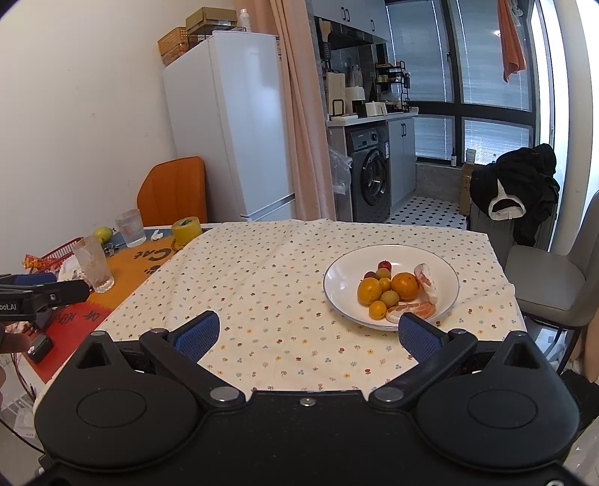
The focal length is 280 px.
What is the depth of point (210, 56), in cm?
92.0
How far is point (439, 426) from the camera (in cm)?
4.2
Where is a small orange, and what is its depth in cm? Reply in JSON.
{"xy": [404, 284], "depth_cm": 38.9}
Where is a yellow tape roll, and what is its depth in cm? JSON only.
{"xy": [186, 228], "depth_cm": 69.0}
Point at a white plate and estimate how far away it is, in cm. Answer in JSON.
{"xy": [344, 276], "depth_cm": 45.5}
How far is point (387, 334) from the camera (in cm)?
35.6
